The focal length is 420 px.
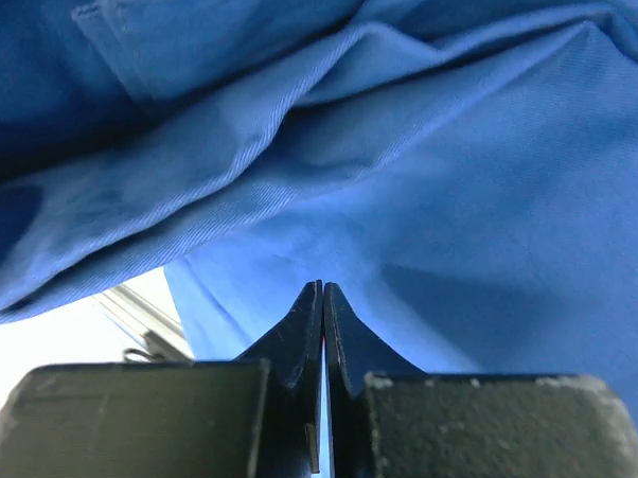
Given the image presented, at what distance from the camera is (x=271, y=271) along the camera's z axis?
0.634 ft

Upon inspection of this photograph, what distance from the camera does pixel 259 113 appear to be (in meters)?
0.120

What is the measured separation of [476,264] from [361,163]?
0.187 ft

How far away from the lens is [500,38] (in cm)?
11.5

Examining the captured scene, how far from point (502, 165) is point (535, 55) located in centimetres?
3.5

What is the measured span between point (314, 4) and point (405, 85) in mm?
36

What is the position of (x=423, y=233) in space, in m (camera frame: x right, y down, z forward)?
(0.039, -0.002, 0.155)

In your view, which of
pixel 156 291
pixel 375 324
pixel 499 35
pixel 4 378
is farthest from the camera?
pixel 4 378

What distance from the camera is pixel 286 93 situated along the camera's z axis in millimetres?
118

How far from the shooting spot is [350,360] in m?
0.080

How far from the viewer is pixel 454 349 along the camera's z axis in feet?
0.527

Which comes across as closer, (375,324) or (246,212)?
(246,212)

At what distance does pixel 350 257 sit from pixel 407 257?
0.023 meters

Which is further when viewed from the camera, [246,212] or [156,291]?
[156,291]

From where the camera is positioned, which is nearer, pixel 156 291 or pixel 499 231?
pixel 499 231

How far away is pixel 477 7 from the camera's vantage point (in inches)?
4.70

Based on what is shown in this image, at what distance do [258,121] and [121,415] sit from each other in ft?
0.327

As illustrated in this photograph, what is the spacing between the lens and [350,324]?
0.102 metres

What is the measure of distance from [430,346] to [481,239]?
0.048m

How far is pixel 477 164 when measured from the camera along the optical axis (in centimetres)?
13.9

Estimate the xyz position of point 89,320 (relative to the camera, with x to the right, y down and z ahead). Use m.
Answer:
(-0.367, 0.131, 0.668)

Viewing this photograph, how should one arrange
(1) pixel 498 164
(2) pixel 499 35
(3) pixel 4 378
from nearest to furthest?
(2) pixel 499 35 < (1) pixel 498 164 < (3) pixel 4 378

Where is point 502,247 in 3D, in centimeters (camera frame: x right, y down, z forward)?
(6.4, 0.3, 14.3)
